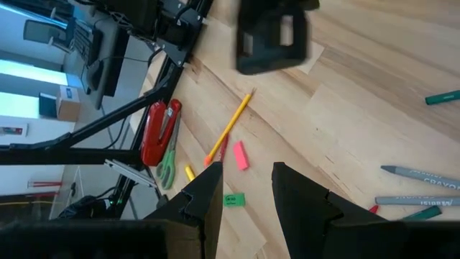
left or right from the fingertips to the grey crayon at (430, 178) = right
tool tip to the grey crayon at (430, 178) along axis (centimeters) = 10
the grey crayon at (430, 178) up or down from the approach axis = down
